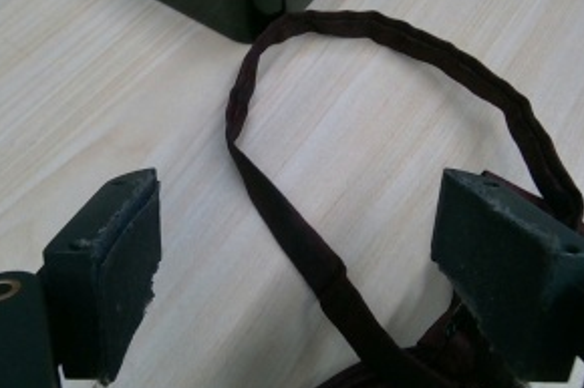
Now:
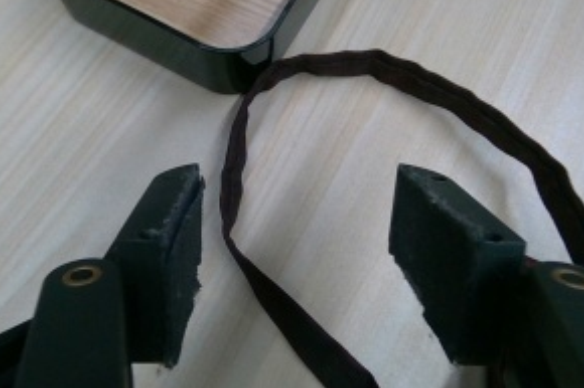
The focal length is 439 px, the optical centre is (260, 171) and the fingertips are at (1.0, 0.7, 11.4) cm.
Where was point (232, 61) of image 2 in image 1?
[249, 7]
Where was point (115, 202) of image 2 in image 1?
[141, 115]
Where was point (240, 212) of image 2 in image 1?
[243, 131]
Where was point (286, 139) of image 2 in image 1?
[290, 81]
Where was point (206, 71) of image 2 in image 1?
[229, 20]
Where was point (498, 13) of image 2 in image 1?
out of view
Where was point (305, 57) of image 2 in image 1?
[310, 12]
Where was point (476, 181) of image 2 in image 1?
[455, 126]
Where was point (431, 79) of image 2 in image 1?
[419, 36]
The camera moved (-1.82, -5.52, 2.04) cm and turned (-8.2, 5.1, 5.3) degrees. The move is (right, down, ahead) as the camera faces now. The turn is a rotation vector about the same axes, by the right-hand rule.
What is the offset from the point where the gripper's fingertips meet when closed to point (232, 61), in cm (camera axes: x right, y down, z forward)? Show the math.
In image 1: (249, 7)
Lens distortion: small
With the camera's turn undone = (249, 7) rotated by (8.2, -5.1, -5.3) degrees = (188, -67)
Shift in y = -67 - 61 = -128 px
Pixels from centre = -67 - 171 = -238 px
Depth = (focal length * move down - pixels from centre * move ahead) / shift = (439 * (-5.52) - (-238) * 2.04) / (-128) = (-2423.28 - (-485.52)) / (-128) = -1937.76 / (-128) = 15.1 cm
Right of the camera = (x - centre x) * depth / focal length = (232 - 260) * 15.1 / 439 = -1.0 cm
Down from the camera = (y - centre y) * depth / focal length = (61 - 171) * 15.1 / 439 = -3.8 cm
Offset = (right, down, depth) - fingertips = (-1.0, -3.8, 15.1) - (1.0, 0.7, 11.4) = (-2.0, -4.5, 3.7) cm
If I closed now, would that point be between the fingertips? no
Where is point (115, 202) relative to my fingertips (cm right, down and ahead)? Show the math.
In image 1: (141, 115)
Lens distortion: small
With the camera's turn undone = (141, 115) rotated by (8.2, -5.1, -5.3) degrees = (86, 61)
Shift in y = 61 - 202 = -141 px
Pixels from centre = 61 - 171 = -110 px
Depth = (focal length * move down - pixels from centre * move ahead) / shift = (439 * (-5.52) - (-110) * 2.04) / (-141) = (-2423.28 - (-224.4)) / (-141) = -2198.88 / (-141) = 15.6 cm
Right of the camera = (x - centre x) * depth / focal length = (115 - 260) * 15.6 / 439 = -5.2 cm
Down from the camera = (y - centre y) * depth / focal length = (202 - 171) * 15.6 / 439 = 1.1 cm
Offset = (right, down, depth) - fingertips = (-5.2, 1.1, 15.6) - (1.0, 0.7, 11.4) = (-6.2, 0.4, 4.2) cm
If I closed now, would that point be between the fingertips? no
